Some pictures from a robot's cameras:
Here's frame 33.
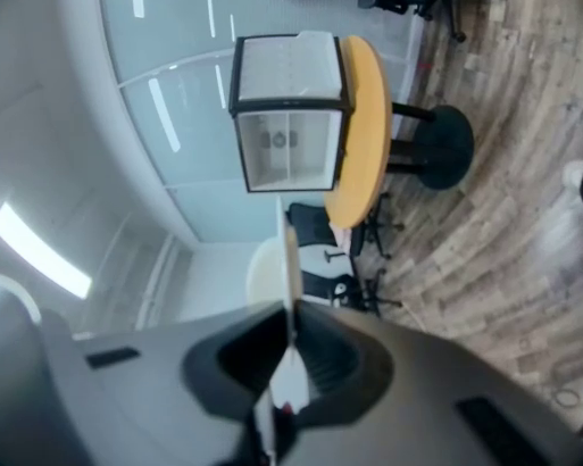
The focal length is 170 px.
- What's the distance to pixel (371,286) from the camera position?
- about 1794 millimeters
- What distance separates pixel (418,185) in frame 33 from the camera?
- about 1092 millimeters
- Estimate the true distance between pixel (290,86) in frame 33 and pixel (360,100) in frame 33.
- about 258 millimeters
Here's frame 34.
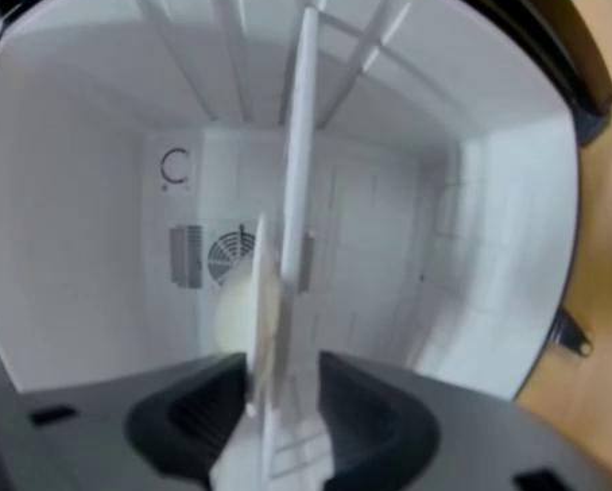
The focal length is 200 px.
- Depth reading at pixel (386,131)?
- about 208 millimeters
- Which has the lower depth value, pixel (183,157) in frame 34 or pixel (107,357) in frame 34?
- pixel (107,357) in frame 34
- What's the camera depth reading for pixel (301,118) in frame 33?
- about 746 millimeters
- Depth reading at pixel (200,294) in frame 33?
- about 2185 millimeters
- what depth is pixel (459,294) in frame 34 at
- about 205 millimeters
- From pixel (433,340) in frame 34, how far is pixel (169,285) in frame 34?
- about 359 millimeters
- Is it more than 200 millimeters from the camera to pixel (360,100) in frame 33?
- yes
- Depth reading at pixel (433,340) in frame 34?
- about 227 millimeters
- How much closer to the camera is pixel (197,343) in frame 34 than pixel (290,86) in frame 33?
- 237 millimeters
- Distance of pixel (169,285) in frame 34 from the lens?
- about 238 millimeters
